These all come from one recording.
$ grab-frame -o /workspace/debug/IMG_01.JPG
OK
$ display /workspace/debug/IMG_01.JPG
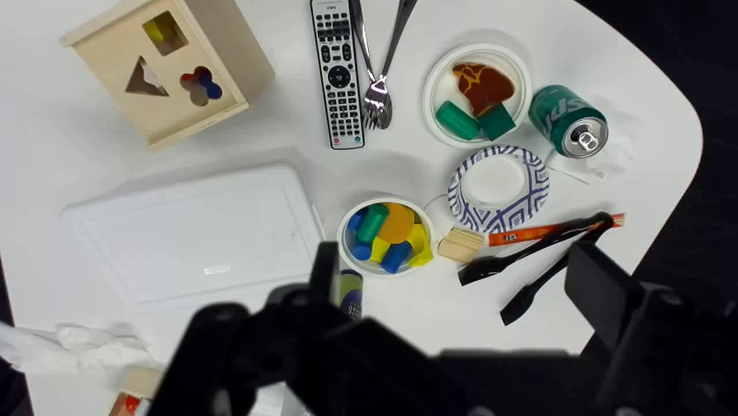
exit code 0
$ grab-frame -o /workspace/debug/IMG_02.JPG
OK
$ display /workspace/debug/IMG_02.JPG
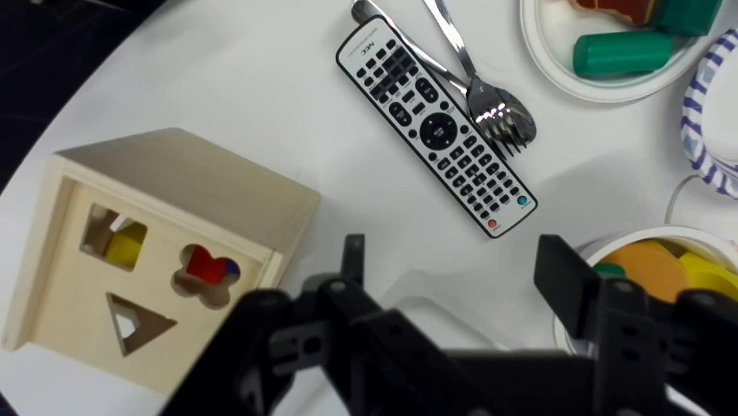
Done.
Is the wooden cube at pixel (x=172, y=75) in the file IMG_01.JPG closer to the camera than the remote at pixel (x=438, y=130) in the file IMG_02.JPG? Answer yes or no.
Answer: No.
